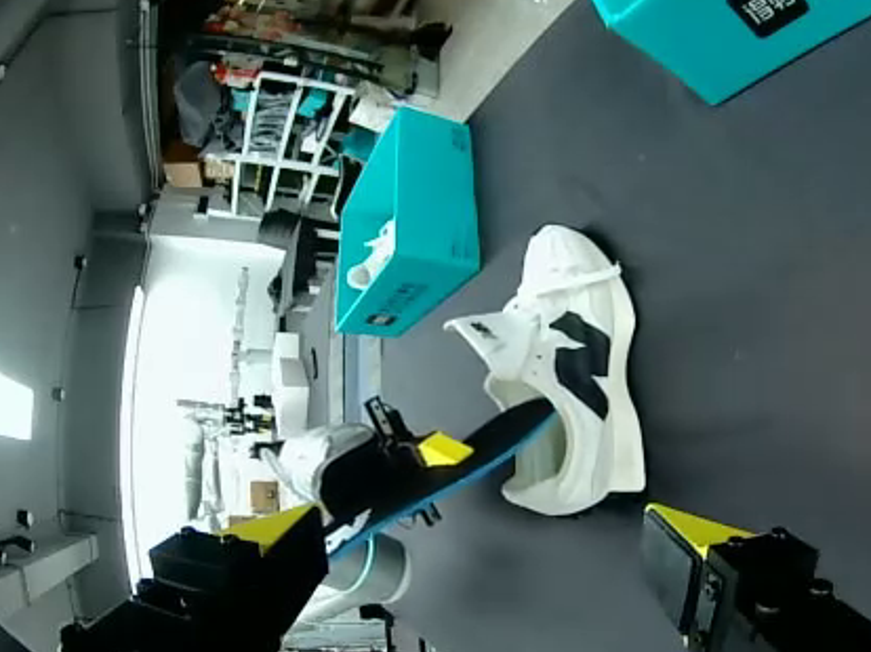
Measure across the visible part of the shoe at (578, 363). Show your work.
Actual size ≈ 13.6 cm
Endpoints: (491, 394), (630, 345)
Size in pixels = √((630 - 491)² + (394 - 345)²) = 147 px
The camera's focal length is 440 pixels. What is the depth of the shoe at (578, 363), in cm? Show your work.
Distance from the camera = focal length · actual size / size in pixels = 440 · 13.6 / 147 = 40.7 cm
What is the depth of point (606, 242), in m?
0.437
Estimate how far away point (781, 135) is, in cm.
26.3
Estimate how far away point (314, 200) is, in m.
4.655
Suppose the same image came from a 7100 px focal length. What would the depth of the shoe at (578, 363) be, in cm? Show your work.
Distance from the camera = focal length · actual size / size in pixels = 7100 · 13.6 / 147 = 656.9 cm
